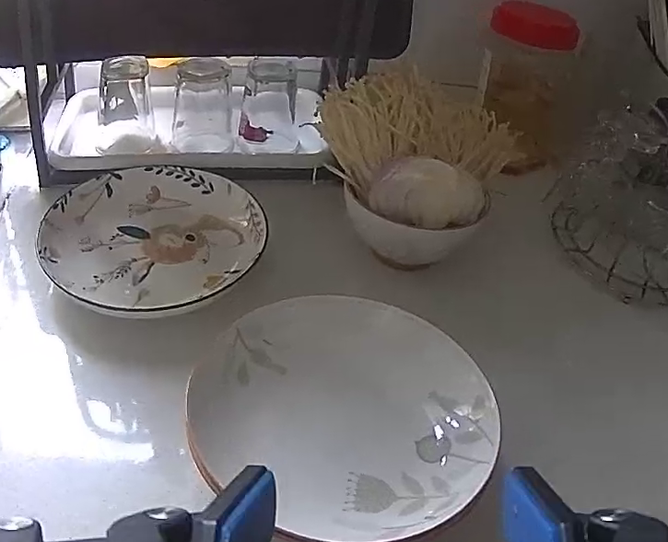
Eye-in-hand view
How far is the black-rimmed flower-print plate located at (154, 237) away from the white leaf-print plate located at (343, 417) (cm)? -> 23
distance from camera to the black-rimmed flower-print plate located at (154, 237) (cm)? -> 55
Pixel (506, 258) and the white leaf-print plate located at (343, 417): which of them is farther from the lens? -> pixel (506, 258)
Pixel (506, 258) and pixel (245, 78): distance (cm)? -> 29
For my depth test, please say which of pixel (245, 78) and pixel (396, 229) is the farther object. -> pixel (245, 78)
